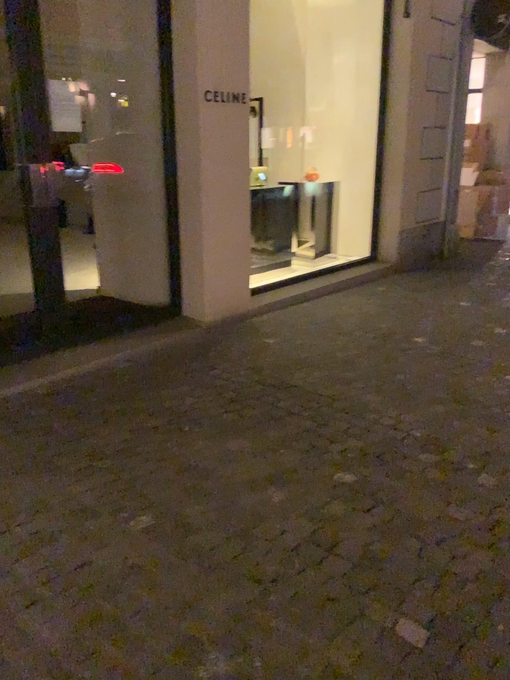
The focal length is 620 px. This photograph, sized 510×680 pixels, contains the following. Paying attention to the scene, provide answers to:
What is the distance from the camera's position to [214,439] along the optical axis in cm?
311

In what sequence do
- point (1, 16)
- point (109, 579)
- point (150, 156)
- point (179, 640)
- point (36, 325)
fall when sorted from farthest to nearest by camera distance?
point (150, 156), point (36, 325), point (1, 16), point (109, 579), point (179, 640)

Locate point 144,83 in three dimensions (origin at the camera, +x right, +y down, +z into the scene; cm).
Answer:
(-78, -182, 434)

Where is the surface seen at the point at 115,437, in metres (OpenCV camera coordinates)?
(-0.70, 0.48, 3.10)

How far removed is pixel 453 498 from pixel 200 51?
3312 mm

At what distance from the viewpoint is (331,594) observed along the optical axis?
207 centimetres

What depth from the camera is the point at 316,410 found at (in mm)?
3444

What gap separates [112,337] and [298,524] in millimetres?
2257

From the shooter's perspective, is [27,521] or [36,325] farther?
[36,325]

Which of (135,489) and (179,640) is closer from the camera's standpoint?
(179,640)

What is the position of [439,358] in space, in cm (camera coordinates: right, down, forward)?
(127, 12, 428)

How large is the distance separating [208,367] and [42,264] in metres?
1.23

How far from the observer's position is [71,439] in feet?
10.0

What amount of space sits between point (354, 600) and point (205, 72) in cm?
356

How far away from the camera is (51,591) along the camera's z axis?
2.05m

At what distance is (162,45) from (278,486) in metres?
3.20

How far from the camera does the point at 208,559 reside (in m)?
2.23

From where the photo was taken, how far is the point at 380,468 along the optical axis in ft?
9.38

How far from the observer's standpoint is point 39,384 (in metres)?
3.67

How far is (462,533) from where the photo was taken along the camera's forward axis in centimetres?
241

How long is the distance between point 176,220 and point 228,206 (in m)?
0.41

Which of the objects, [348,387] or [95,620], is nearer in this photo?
[95,620]

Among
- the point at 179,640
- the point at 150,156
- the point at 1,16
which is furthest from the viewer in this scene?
the point at 150,156
